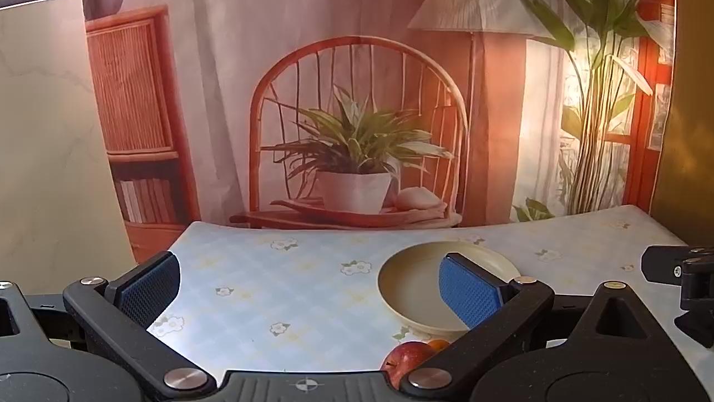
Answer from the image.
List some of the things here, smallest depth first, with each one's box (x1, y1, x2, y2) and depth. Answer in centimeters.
red apple: [381, 341, 437, 389]; 34.2 cm
beige plate: [377, 241, 520, 340]; 53.8 cm

